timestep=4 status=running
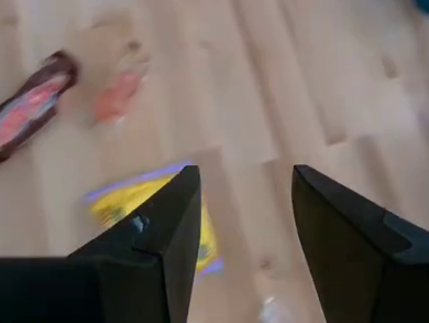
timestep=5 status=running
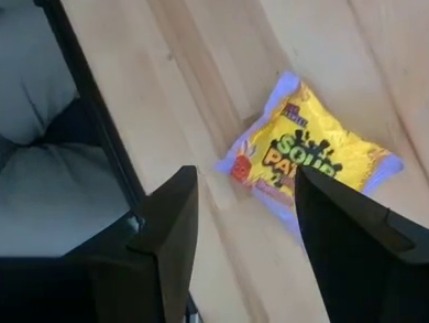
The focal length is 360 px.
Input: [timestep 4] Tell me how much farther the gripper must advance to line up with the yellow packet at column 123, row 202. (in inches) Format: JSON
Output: {"result_in": 4.7}
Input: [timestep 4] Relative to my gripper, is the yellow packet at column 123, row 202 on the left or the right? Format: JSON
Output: {"result": "left"}
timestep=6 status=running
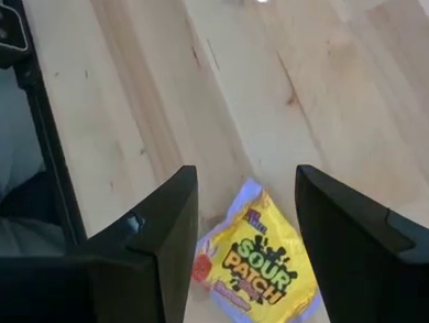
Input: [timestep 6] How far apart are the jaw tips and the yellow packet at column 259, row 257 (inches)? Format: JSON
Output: {"result_in": 4.4}
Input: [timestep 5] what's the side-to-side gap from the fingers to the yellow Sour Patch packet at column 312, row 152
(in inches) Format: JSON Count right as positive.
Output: {"right_in": 1.5}
